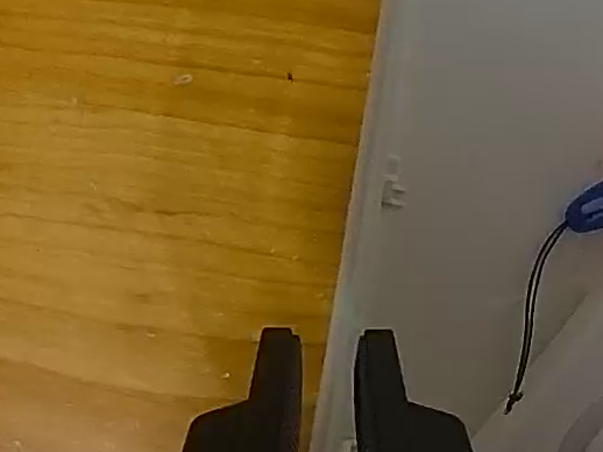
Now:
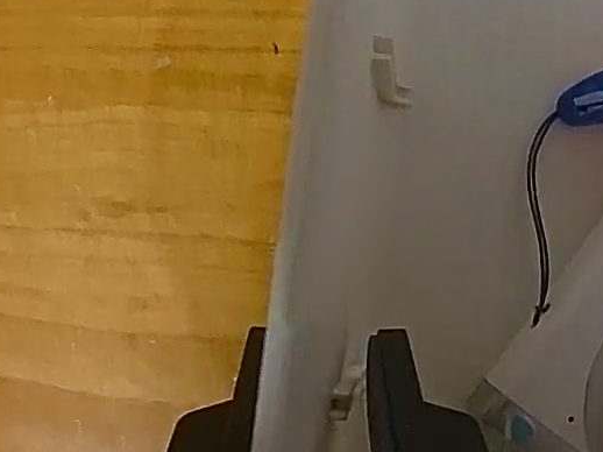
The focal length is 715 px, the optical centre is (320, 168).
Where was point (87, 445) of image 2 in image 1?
[76, 428]
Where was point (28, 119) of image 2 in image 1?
[49, 117]
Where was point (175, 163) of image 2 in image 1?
[186, 172]
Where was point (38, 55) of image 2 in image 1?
[64, 59]
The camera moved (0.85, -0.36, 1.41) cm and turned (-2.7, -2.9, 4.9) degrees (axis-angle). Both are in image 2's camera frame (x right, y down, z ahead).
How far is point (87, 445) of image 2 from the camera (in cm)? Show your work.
Match in image 1: (76, 428)
Lens distortion: too large to triangulate
Depth by eye: about 15.1 cm
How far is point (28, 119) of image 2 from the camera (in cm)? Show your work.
Match in image 1: (49, 117)
Lens distortion: too large to triangulate
Depth by eye: about 16.1 cm
